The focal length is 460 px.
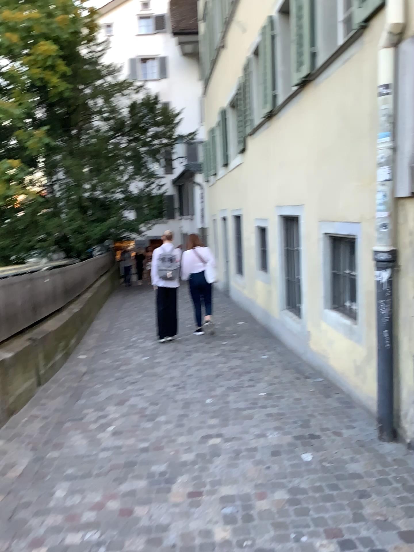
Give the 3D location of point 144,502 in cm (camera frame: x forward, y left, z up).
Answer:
(272, 37, -138)

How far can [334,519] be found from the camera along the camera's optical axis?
95.0 inches

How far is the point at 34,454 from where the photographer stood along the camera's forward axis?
3453 mm

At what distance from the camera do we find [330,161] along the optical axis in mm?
4340

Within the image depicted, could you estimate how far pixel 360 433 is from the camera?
3.42 meters

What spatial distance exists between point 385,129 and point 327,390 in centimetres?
246

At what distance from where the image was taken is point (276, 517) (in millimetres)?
2459

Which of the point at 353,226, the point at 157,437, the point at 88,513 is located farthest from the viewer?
the point at 353,226

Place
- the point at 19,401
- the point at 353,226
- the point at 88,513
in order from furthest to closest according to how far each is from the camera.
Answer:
the point at 19,401 > the point at 353,226 > the point at 88,513

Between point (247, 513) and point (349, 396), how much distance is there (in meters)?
1.97

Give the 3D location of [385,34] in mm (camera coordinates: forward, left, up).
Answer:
(2941, -1153, 1509)

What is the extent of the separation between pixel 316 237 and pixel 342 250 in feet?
1.57

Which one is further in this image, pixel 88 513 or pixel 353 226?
pixel 353 226

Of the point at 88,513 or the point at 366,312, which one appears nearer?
the point at 88,513

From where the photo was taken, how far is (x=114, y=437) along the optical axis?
12.1 feet

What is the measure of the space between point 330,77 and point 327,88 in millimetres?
113

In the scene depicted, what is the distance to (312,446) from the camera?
10.7 feet

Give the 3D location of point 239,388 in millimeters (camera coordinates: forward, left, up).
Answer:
(4668, -338, -1203)

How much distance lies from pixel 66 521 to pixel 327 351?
2.99 m

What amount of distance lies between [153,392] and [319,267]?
2.16 meters

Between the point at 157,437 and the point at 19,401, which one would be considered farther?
the point at 19,401

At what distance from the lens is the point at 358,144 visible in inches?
146

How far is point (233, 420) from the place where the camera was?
3.85 m
